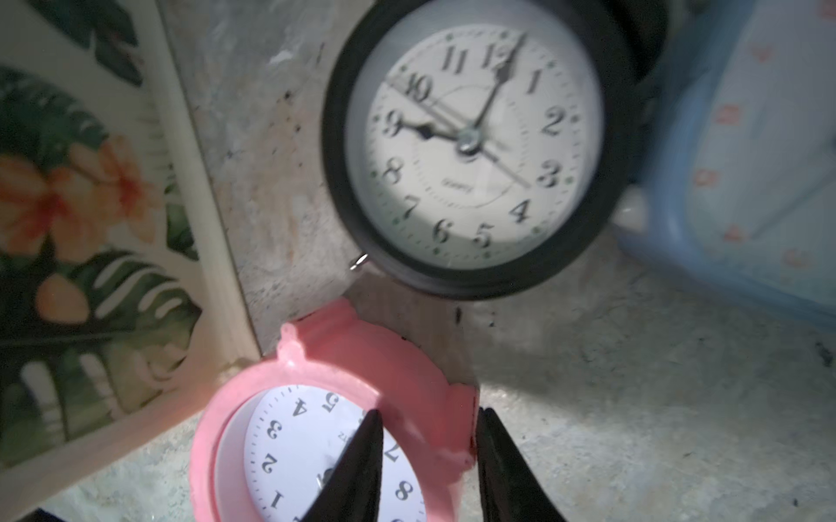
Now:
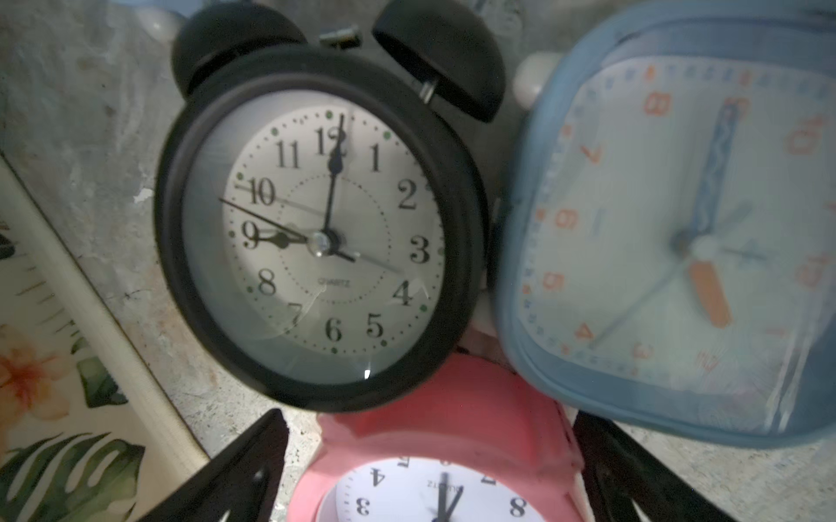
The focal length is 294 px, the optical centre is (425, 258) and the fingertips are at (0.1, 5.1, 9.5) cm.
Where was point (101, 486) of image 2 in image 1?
[163, 323]
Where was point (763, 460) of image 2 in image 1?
out of view
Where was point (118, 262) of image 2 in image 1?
[232, 119]
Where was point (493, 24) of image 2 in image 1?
out of view
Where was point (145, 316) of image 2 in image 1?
[240, 178]
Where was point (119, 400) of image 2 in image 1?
[192, 255]
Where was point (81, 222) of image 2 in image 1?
[209, 74]
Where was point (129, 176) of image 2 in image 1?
[274, 36]
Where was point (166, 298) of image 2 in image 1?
[272, 161]
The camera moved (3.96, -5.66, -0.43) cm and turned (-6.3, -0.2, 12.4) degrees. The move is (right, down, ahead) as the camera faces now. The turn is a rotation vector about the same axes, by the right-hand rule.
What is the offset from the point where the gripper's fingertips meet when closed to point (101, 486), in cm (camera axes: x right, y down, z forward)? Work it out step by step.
In image 1: (163, 323)
Lens distortion: small, but non-square pixels can throw off triangulation
Estimated depth ~ 12.3 cm
Right of the camera ~ -13.6 cm
Down from the camera ~ 8.9 cm
Offset = (right, down, depth) - fingertips = (-13.6, 8.9, 12.3) - (0.1, 5.1, 9.5) = (-13.7, 3.8, 2.8) cm
Would the fingertips close on that exact spot? no
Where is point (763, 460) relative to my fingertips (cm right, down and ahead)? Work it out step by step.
In image 1: out of view, so can't triangulate
Estimated depth ~ 11.3 cm
Right of the camera ~ 13.1 cm
Down from the camera ~ 7.3 cm
Offset = (right, down, depth) - fingertips = (13.1, 7.3, 11.3) - (0.1, 5.1, 9.5) = (13.0, 2.2, 1.8) cm
Would the fingertips close on that exact spot? no
